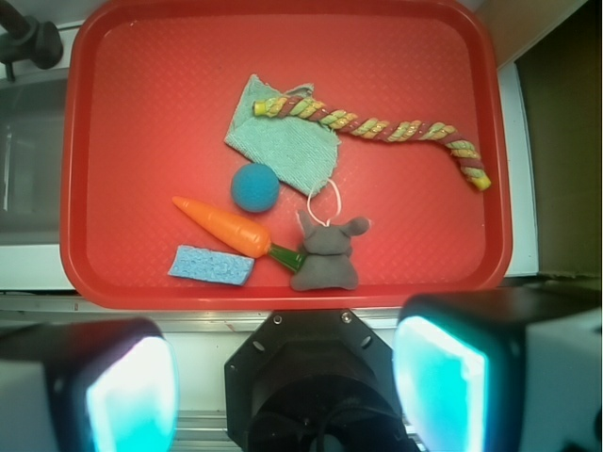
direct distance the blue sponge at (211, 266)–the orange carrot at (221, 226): 35 mm
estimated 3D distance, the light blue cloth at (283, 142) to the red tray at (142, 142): 132 mm
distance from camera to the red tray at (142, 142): 286 mm
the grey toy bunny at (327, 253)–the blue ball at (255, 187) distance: 80 mm
